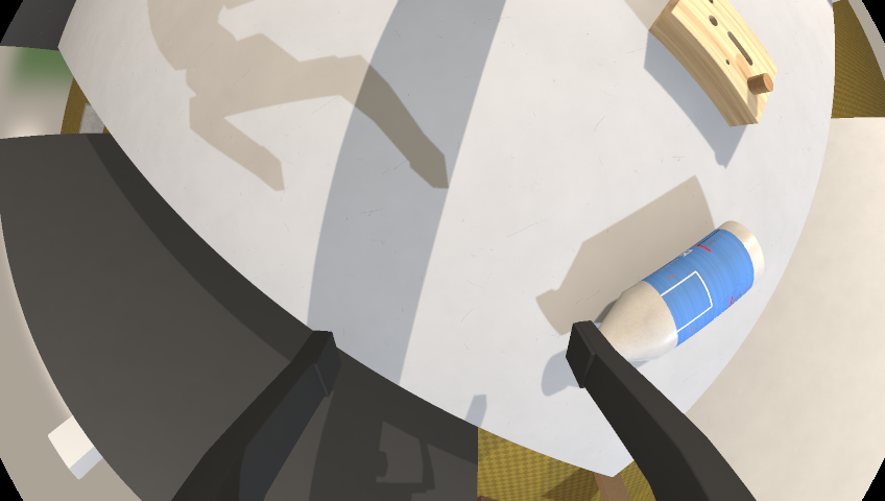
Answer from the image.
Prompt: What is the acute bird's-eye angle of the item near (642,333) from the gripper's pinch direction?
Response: 27 degrees

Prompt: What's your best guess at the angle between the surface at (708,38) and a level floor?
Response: 0 degrees

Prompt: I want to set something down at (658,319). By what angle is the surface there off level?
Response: 32 degrees

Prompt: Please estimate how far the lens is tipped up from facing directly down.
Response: 14 degrees

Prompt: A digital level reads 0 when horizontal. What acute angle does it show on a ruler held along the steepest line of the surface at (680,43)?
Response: 90 degrees

